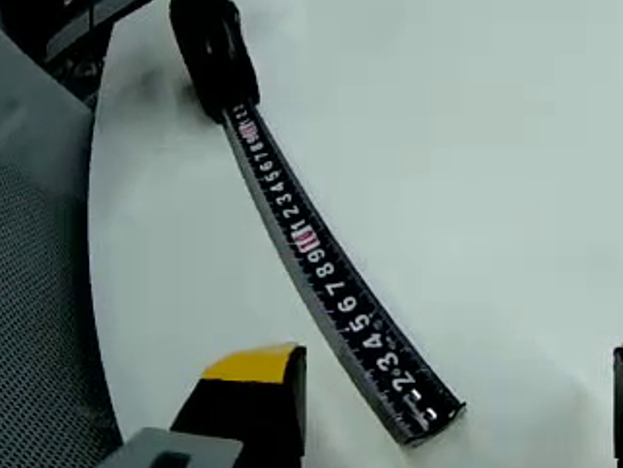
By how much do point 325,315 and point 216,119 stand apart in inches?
6.93

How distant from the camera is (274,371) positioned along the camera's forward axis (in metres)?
0.101

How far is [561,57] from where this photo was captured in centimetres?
22.9

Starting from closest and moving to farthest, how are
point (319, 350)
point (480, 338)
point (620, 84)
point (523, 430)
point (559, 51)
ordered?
1. point (523, 430)
2. point (480, 338)
3. point (319, 350)
4. point (620, 84)
5. point (559, 51)

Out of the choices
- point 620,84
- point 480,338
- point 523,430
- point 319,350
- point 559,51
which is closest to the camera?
point 523,430

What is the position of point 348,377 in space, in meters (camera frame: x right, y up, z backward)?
(0.012, -0.060, -0.165)

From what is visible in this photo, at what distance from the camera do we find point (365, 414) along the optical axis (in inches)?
6.08

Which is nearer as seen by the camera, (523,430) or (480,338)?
(523,430)

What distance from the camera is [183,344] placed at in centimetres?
19.8

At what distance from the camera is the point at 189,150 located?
0.921 feet

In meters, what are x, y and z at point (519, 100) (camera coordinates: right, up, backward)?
(0.125, 0.081, -0.218)

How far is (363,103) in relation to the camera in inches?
10.00

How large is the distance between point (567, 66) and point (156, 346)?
308mm

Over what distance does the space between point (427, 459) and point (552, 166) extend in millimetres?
158

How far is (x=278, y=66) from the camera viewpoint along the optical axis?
12.18 inches

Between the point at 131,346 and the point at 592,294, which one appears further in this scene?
the point at 131,346

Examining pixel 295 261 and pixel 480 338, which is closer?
pixel 480 338

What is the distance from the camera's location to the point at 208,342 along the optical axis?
194 millimetres

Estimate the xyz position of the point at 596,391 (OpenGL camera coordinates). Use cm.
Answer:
(10.3, -6.8, -12.5)

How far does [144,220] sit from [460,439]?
0.216 m

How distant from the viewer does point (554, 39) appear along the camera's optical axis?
9.53 inches

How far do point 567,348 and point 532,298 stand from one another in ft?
0.090

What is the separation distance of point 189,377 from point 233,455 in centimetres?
12.5
